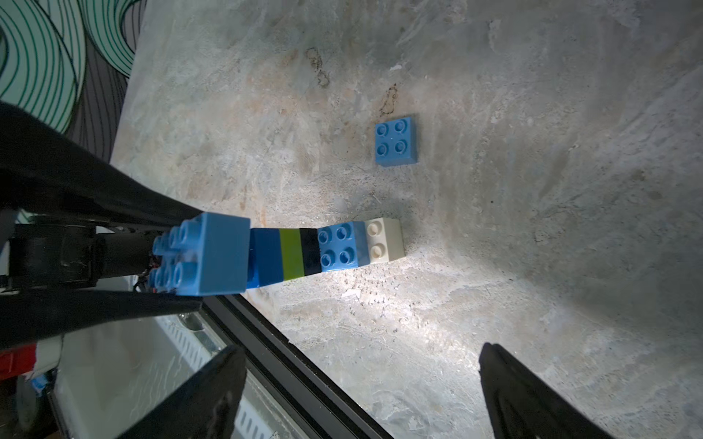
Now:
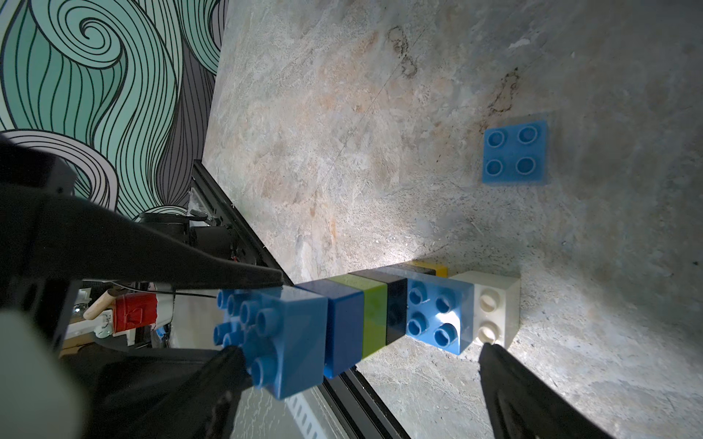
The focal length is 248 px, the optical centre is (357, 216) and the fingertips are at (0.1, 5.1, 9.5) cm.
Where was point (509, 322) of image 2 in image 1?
[392, 248]
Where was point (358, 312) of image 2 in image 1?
[276, 243]
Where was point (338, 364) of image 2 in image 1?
[260, 283]
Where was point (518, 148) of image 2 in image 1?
[395, 136]
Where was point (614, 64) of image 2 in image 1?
[446, 84]
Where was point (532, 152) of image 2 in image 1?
[403, 137]
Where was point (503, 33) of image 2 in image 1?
[386, 59]
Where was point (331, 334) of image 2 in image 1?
[256, 255]
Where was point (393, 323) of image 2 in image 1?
[310, 266]
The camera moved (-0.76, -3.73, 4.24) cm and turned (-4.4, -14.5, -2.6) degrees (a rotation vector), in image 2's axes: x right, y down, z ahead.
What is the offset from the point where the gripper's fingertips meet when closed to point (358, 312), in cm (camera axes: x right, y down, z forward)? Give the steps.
Match in image 1: (276, 243)
Lens distortion: small
Corrected for the turn = (276, 243) rotated by (4.4, 14.5, 2.6) degrees = (341, 221)
Shift in y = 221 - 312 = -91 px
Pixels from centre = 221 - 216 = 5 px
Depth = (focal length × move down - pixels from centre × move ahead) / shift = (248 × (-3.73) - 5 × 4.24) / (-91) = (-925.04 - 21.2) / (-91) = -946.24 / (-91) = 10.4 cm
Right of the camera ≈ 0.1 cm
Down from the camera ≈ 3.8 cm
Offset = (right, down, depth) - fingertips = (0.1, 3.8, 10.4) - (0.1, 5.1, 9.5) = (0.0, -1.3, 0.9) cm
Between the fingers? maybe
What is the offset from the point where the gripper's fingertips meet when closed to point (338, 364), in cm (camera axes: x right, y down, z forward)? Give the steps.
Match in image 1: (260, 283)
Lens distortion: small
Corrected for the turn = (260, 283) rotated by (4.4, 14.5, 2.6) degrees = (326, 257)
Shift in y = 257 - 364 = -107 px
Pixels from centre = 257 - 216 = 41 px
Depth = (focal length × move down - pixels from centre × move ahead) / shift = (248 × (-3.73) - 41 × 4.24) / (-107) = (-925.04 - 173.84) / (-107) = -1098.88 / (-107) = 10.3 cm
Right of the camera ≈ -0.8 cm
Down from the camera ≈ 5.7 cm
Offset = (right, down, depth) - fingertips = (-0.8, 5.7, 10.3) - (0.1, 5.1, 9.5) = (-0.9, 0.6, 0.8) cm
Between the fingers? yes
